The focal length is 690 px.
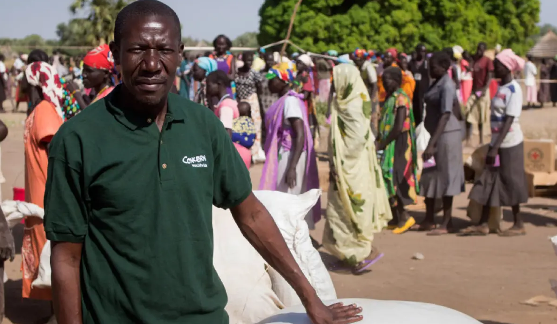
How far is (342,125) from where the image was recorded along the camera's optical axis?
6.16 meters

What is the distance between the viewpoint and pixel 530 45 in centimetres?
3484

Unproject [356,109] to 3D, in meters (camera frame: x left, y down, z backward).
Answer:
(-0.69, -0.46, -6.09)

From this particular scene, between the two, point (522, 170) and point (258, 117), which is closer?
point (522, 170)

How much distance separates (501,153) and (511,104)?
0.53 metres

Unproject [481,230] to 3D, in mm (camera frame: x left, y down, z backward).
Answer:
(-2233, 755, -7624)

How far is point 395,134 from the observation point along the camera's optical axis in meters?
7.32

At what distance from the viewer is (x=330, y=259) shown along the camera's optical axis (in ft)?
21.9

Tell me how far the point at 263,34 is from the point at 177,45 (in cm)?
2657

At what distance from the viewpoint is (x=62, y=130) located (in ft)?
6.02

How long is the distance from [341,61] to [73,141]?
22.9 feet

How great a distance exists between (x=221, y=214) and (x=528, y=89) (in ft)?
66.6

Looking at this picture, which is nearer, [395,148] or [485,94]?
[395,148]

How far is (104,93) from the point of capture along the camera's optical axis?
174 inches

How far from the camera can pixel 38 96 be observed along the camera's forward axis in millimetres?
4996

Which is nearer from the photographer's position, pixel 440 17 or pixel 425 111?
pixel 425 111

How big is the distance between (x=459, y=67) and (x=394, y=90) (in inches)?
361

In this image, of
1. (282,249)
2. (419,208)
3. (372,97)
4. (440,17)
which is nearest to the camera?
(282,249)

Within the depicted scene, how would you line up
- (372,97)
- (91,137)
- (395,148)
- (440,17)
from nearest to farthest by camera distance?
(91,137) → (395,148) → (372,97) → (440,17)

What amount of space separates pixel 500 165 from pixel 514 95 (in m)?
0.74

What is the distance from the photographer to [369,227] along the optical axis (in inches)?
241

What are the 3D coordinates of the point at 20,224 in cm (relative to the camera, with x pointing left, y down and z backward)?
(291, 70, -773)

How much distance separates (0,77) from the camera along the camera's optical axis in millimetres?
17219
